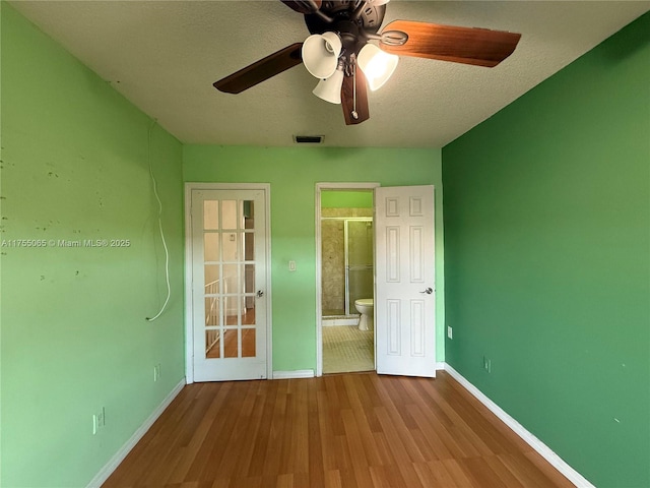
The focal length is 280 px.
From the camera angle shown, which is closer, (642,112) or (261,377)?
(642,112)

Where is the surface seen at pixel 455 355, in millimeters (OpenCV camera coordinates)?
(1350, 1151, 2846)

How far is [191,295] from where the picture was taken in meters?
2.82

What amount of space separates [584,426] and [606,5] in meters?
2.13

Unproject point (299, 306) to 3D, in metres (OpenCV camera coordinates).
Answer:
(-0.27, 0.66, 2.90)

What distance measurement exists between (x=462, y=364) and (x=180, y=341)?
9.21ft

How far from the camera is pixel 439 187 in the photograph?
309cm

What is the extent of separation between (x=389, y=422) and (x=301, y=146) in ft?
8.66

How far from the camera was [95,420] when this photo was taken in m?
1.62

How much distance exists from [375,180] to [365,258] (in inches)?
86.5

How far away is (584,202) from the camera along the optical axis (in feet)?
5.08

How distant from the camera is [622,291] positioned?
1.37m

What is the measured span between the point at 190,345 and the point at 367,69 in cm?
289

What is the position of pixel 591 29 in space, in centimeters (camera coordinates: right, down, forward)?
(130, -104, 134)

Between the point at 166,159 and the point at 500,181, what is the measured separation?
287 centimetres

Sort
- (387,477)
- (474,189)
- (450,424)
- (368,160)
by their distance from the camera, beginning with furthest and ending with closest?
(368,160)
(474,189)
(450,424)
(387,477)

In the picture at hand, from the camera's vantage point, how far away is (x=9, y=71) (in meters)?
1.17

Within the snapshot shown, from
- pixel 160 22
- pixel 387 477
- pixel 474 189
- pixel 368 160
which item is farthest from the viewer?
pixel 368 160

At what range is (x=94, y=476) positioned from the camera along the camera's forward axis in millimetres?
1596

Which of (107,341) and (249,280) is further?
(249,280)

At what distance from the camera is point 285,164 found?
2910mm

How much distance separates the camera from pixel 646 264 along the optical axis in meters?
1.28

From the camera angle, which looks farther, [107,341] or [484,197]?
[484,197]
